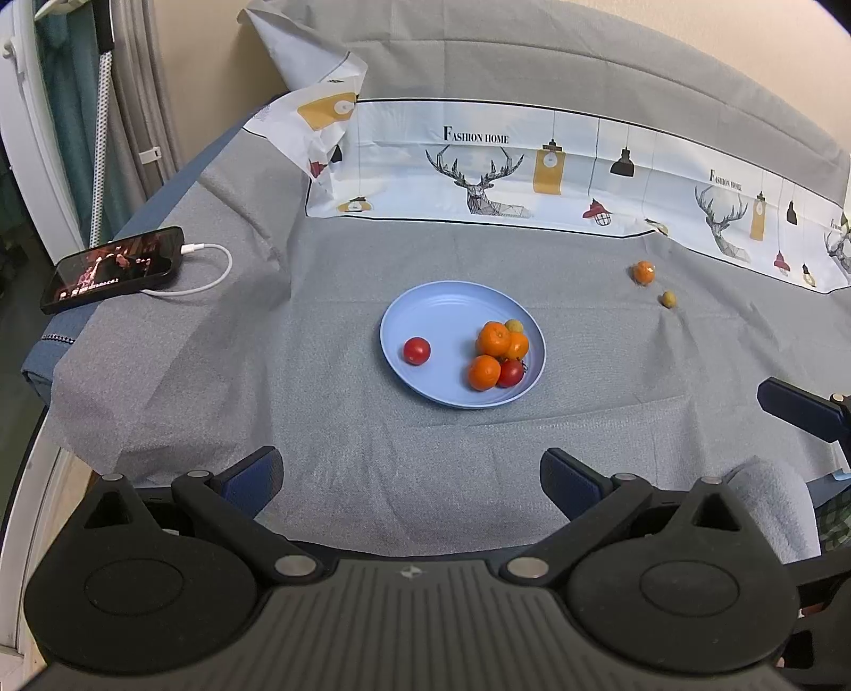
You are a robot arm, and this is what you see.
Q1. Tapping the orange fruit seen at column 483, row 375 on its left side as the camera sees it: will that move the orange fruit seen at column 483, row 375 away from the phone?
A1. Yes

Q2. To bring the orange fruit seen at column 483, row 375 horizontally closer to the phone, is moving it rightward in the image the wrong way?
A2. Yes

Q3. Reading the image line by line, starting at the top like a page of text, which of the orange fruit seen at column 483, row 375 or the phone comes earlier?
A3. The phone

